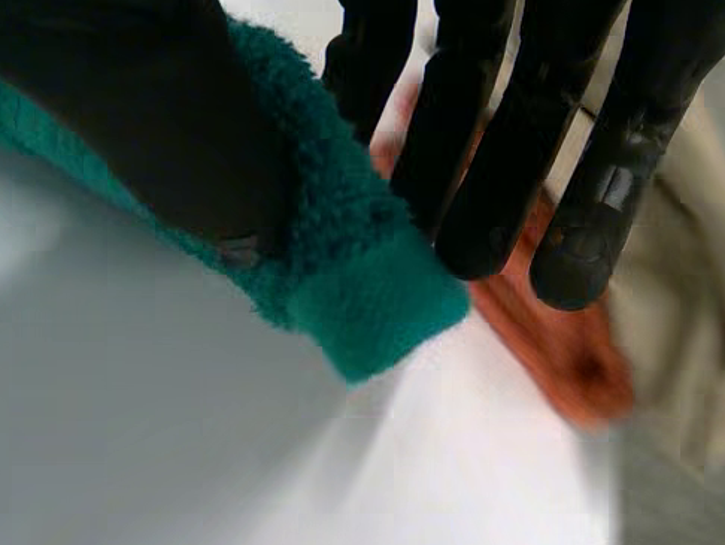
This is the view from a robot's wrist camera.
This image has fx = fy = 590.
By my estimate, pixel x=660, y=509 is 896 mm from the camera.
Along the camera's viewing axis, pixel x=57, y=282 is 163 mm out.
Pixel x=148, y=257 sits 186 mm from the camera.
Straight-line distance, pixel x=148, y=257 to pixel x=57, y=282: 29 mm.
From the camera, pixel x=707, y=535 is more distant than pixel x=88, y=287 by 719 mm.
